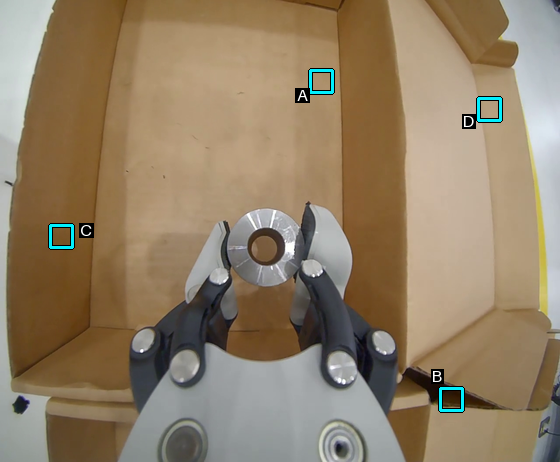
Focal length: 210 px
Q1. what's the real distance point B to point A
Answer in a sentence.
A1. In the real scene, point B and point A are separated by 25.8 cm, point to point.

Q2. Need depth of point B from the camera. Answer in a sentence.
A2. In camera coordinates, point B has a depth of 11.3 cm.

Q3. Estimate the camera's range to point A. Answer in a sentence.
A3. Point A has a depth from the camera of 19.2 cm.

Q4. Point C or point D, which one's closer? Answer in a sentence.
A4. Of the two, point D and point C, the one nearest the camera is point C.

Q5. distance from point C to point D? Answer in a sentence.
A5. The estimated distance from point D to point C is 44.6 cm.

